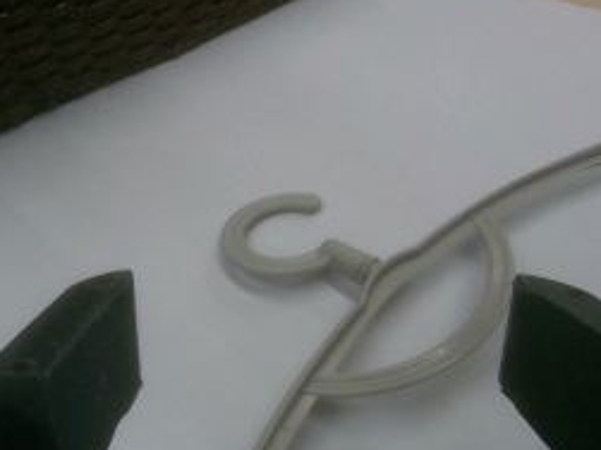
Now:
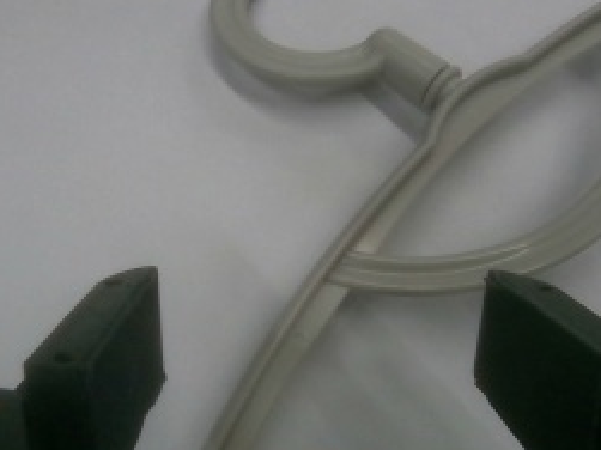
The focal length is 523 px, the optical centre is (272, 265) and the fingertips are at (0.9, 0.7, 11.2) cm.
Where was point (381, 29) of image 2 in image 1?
[328, 240]
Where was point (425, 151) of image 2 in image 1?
[359, 307]
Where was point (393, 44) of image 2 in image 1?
[335, 247]
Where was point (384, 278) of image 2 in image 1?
[344, 387]
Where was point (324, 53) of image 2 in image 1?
[293, 257]
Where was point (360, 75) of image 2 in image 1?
[317, 268]
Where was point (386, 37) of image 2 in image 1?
[331, 244]
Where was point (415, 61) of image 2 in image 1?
[349, 255]
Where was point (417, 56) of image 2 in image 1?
[350, 252]
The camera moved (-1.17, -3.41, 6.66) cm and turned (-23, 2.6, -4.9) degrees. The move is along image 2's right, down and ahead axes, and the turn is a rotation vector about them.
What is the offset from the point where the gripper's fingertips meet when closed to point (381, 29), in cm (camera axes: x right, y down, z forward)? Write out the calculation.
In image 1: (328, 240)
Lens distortion: small
With the camera's turn undone = (328, 240) rotated by (23, -2.6, 4.9) degrees = (320, 18)
Disparity in x = 320 - 381 = -61 px
Pixels from centre = 320 - 272 = 48 px
Depth = (focal length × move right - pixels from centre × move ahead) / disparity = (523 × (-1.17) - 48 × 6.66) / (-61) = (-611.91 - 319.68) / (-61) = -931.59 / (-61) = 15.3 cm
Right of the camera = (x - centre x) × depth / focal length = (381 - 272) × 15.3 / 523 = 3.2 cm
Down from the camera = (y - centre y) × depth / focal length = (29 - 265) × 15.3 / 523 = -6.9 cm
Offset = (right, down, depth) - fingertips = (3.2, -6.9, 15.3) - (0.9, 0.7, 11.2) = (2.3, -7.6, 4.1) cm
Between the fingers? no
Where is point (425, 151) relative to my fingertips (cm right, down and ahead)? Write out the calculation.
In image 1: (359, 307)
Lens distortion: small
With the camera's turn undone = (359, 307) rotated by (23, -2.6, 4.9) degrees = (343, 98)
Disparity in x = 343 - 425 = -82 px
Pixels from centre = 343 - 272 = 71 px
Depth = (focal length × move right - pixels from centre × move ahead) / disparity = (523 × (-1.17) - 71 × 6.66) / (-82) = (-611.91 - 472.86) / (-82) = -1084.77 / (-82) = 13.2 cm
Right of the camera = (x - centre x) × depth / focal length = (425 - 272) × 13.2 / 523 = 3.9 cm
Down from the camera = (y - centre y) × depth / focal length = (151 - 265) × 13.2 / 523 = -2.9 cm
Offset = (right, down, depth) - fingertips = (3.9, -2.9, 13.2) - (0.9, 0.7, 11.2) = (3.0, -3.6, 2.0) cm
Between the fingers? no
